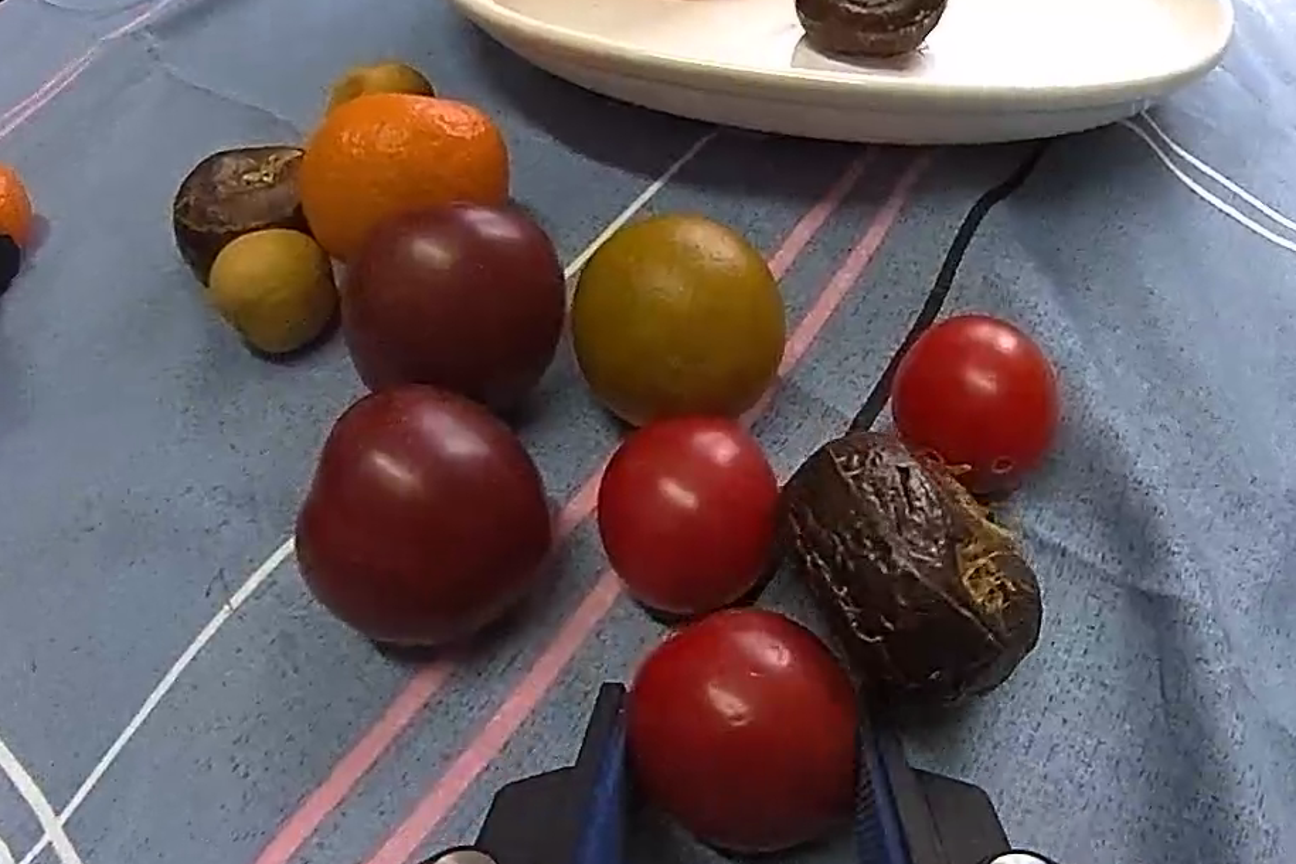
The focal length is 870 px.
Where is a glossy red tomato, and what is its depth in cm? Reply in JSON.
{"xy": [744, 727], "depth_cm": 10.4}
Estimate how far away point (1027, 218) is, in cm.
19.1
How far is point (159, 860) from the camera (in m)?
0.108
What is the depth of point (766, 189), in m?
0.198
